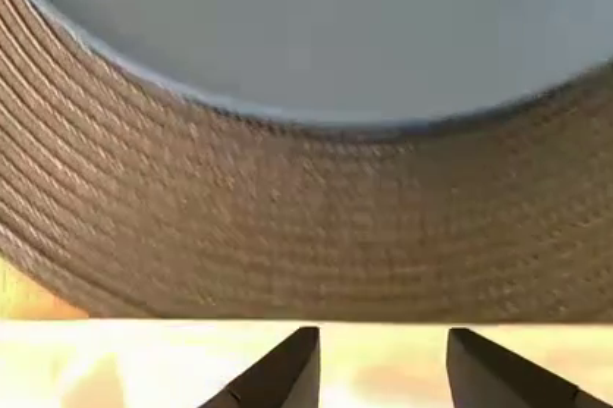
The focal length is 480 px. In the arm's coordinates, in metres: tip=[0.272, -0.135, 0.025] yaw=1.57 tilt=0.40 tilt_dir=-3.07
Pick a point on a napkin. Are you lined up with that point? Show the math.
Napkin: pixel (57, 389)
Spot straight below the gripper: (375, 338)
Error right in the image ≈ -0.096 m
Error up in the image ≈ -0.016 m
Image right, in the arm's axes = (cos(yaw), sin(yaw)) = (cos(1.57), sin(1.57)) = (0.001, 1.000)
Image up, in the arm's axes = (-sin(yaw), cos(yaw)) = (-1.000, 0.001)
Move = error right × image right + error up × image up = -0.096 × (0.001, 1.000) + (-0.016) × (-1.000, 0.001) = (0.016, -0.096) m
New position = tip + move = (0.272, -0.135) + (0.016, -0.096) = (0.288, -0.231) m
Length of the move = √(0.016² + (-0.096)²) = 0.097 m
Lined up (within 0.02 m)? 0.097 ≥ 0.02, so no
